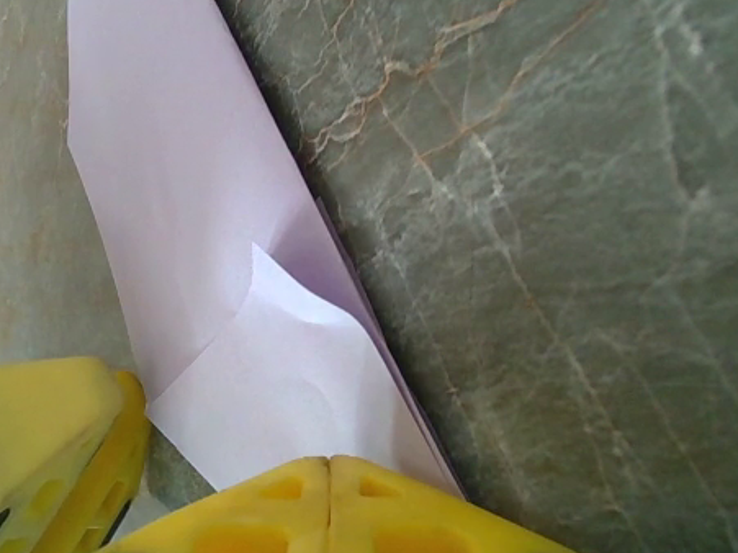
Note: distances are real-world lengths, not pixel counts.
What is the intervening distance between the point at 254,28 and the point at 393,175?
4.4cm

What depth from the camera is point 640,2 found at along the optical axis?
0.191 ft

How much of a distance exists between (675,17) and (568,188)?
0.060ft

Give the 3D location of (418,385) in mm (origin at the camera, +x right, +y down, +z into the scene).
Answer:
(7, 15, 88)

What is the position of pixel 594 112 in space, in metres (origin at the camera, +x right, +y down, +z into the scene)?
(0.022, -0.016, 0.063)

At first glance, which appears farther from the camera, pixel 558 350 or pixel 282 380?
pixel 282 380

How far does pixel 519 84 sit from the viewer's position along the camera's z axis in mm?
69

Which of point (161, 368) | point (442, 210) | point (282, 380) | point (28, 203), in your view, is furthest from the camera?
point (28, 203)

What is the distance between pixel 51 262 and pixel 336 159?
0.197 metres

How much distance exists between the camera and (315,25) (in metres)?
0.096

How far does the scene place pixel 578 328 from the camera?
6.8cm

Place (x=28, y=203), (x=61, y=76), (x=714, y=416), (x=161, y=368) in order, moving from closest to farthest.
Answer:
(x=714, y=416), (x=161, y=368), (x=61, y=76), (x=28, y=203)

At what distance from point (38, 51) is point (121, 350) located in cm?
12.5

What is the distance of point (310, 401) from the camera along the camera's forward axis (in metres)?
0.107

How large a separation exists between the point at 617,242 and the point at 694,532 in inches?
1.09

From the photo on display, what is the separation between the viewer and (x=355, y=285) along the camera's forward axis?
9.4 cm

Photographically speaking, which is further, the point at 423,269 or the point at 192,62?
the point at 192,62

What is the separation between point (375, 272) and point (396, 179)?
14 mm

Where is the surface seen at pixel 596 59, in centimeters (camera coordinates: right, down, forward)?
(2.2, -2.1, 6.2)

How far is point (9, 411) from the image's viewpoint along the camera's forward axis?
0.132 m

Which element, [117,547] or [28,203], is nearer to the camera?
[117,547]

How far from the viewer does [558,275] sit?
69 millimetres

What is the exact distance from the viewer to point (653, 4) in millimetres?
57
